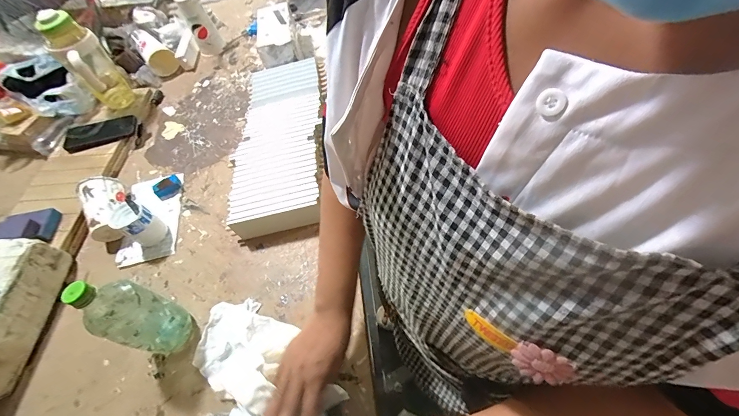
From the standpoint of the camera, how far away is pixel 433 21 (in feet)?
0.644

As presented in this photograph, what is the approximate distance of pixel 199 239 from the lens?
2.305 ft

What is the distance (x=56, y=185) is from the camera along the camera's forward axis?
0.836m

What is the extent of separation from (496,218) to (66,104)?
1289 mm

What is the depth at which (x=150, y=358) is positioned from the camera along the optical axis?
571 mm

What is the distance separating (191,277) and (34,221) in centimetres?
38.3

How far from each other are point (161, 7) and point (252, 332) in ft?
4.719

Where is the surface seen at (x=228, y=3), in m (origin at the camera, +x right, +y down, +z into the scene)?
(-0.566, -0.823, 1.312)

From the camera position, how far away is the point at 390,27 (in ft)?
0.722

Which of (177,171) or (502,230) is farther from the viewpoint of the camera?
(177,171)

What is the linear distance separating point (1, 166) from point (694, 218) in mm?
1479

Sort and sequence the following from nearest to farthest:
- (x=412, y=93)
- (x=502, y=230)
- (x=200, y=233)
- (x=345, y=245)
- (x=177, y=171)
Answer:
(x=502, y=230) < (x=412, y=93) < (x=345, y=245) < (x=200, y=233) < (x=177, y=171)

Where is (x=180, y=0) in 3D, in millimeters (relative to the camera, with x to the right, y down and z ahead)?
(-596, -655, 1027)

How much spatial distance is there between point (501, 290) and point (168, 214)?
0.769 metres

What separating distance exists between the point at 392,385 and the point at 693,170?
1.266 metres

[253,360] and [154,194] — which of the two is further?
[154,194]

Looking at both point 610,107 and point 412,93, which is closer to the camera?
point 610,107

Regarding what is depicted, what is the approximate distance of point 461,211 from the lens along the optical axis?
0.217 m

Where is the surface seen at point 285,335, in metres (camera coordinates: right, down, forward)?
(-0.136, 0.208, 0.532)

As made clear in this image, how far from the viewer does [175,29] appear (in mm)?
1176

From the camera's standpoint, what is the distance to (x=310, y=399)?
0.402 meters

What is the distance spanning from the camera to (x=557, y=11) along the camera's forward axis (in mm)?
149

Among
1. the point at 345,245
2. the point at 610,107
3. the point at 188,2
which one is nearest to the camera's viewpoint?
the point at 610,107
